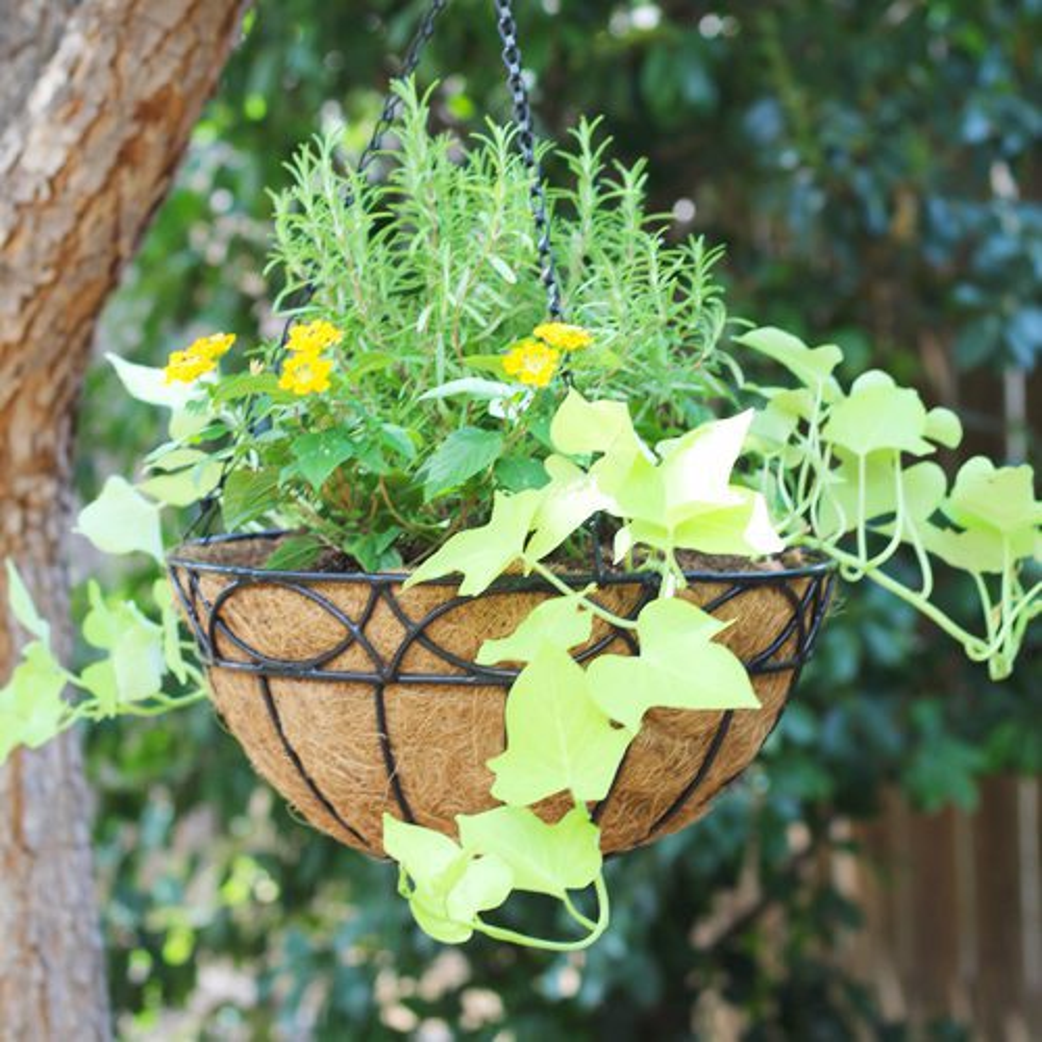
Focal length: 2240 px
The vector from the hanging basket at [426, 697] to the chartreuse leaf at [690, 494] has a length of 19 cm.
The estimated distance from the heart-shaped leaf at [672, 667] to the basket rim at [449, 580] is 14 cm.
Seen from the camera, the heart-shaped leaf at [672, 667] lies at a depth of 105 cm.
Of the vine stem at [907, 597] and the chartreuse leaf at [690, 494], nearest the camera position is the chartreuse leaf.
The Euclidean distance from the spot at pixel [461, 753] to the vine stem at [907, 597] measures 27 cm.
